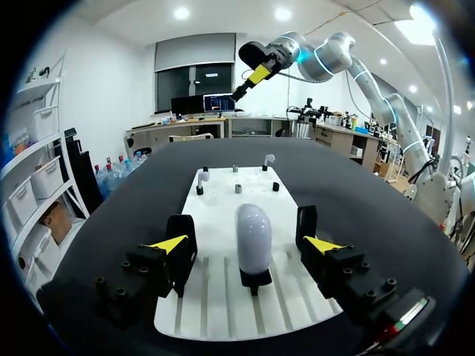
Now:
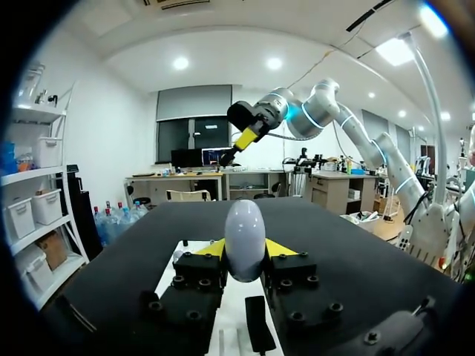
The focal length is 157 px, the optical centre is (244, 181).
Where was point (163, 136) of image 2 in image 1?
[162, 85]
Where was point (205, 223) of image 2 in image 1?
[220, 155]
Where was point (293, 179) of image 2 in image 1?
[297, 127]
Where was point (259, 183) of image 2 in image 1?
[261, 129]
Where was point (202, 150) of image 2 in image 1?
[204, 96]
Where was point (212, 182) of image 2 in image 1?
[214, 127]
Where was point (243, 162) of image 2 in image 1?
[246, 108]
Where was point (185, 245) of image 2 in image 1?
[206, 171]
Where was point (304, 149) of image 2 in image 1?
[310, 99]
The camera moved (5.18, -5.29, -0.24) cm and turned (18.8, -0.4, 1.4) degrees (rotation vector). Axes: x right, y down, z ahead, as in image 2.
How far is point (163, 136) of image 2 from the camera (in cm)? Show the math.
Same point in image 1: (162, 85)
Lens distortion: too large to triangulate
Estimated depth ~ 277.2 cm
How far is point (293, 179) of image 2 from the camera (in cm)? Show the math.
Same point in image 1: (297, 127)
Lens distortion: small
Corrected for the turn = (297, 127) rotated by (-18.8, 0.4, -1.4) degrees = (295, 179)
Shift in x = 295 - 293 = 2 px, too small to triangulate
Estimated depth ~ 250.3 cm
